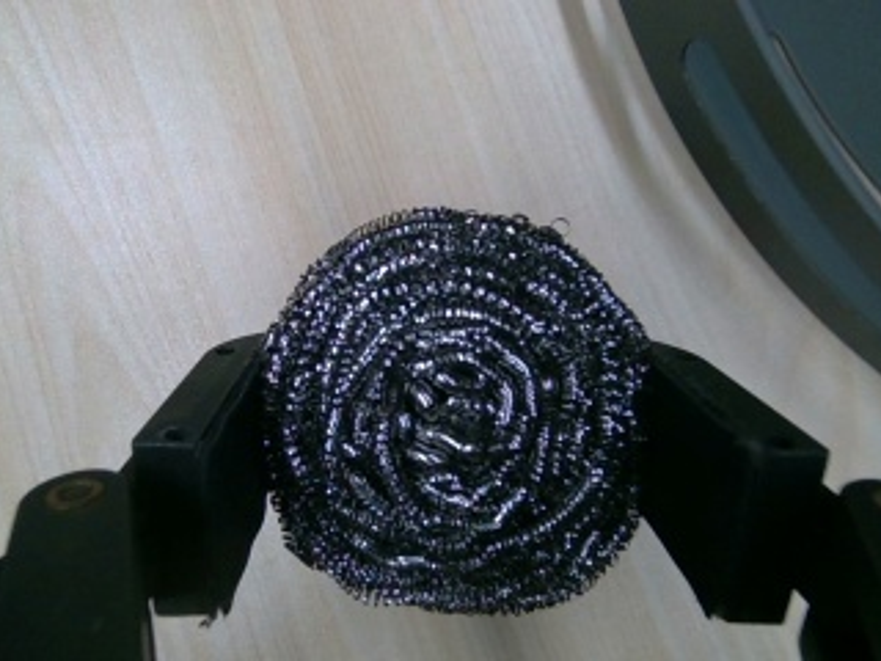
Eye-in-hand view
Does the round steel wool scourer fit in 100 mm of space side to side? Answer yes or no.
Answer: yes
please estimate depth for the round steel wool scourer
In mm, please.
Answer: 81
